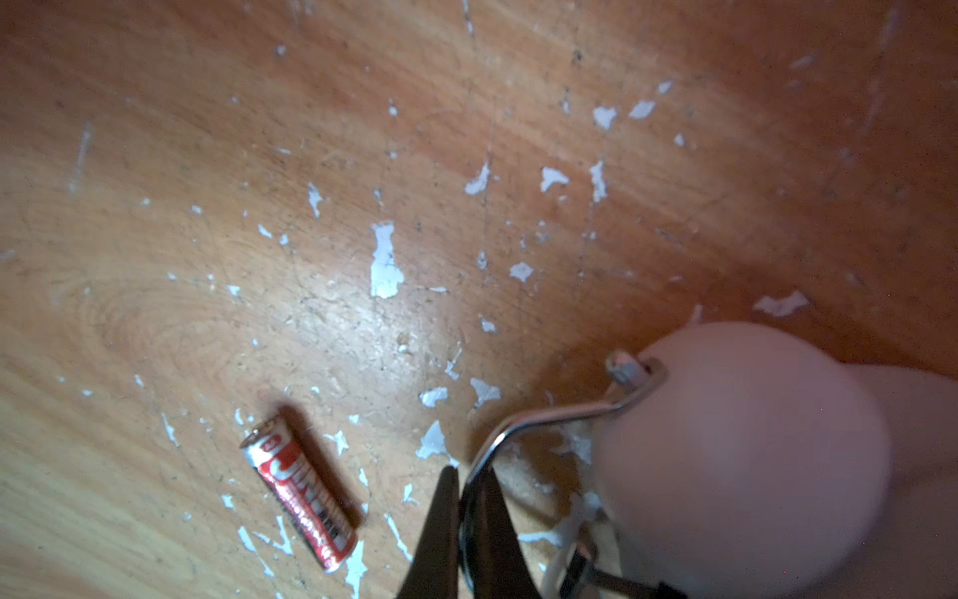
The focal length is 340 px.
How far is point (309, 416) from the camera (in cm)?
10.8
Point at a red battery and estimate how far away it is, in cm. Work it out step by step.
Location: (271, 448)
Endpoints: (256, 425), (343, 561)
Size in pixels = √((343 − 256)² + (561 − 425)²) = 161 px
Physical size ≈ 4.9 cm
Distance = focal length × physical size ÷ size in pixels = 340 × 4.9 ÷ 161 = 10.3 cm
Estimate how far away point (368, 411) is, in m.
0.10
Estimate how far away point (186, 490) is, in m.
0.12
